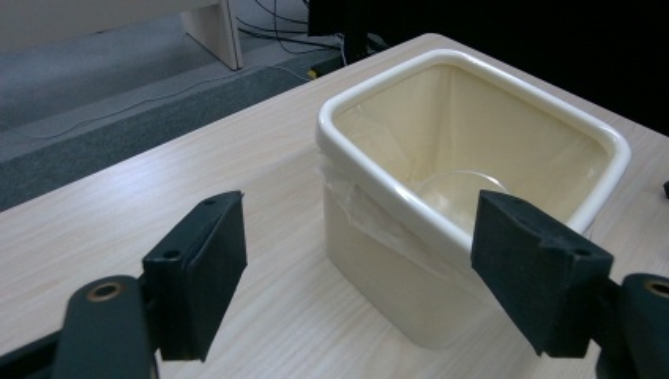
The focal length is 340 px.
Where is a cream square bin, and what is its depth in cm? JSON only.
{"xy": [444, 130], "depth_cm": 32.3}
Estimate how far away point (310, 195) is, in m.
0.369
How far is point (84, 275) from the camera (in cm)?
29.5
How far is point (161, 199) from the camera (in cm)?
35.5
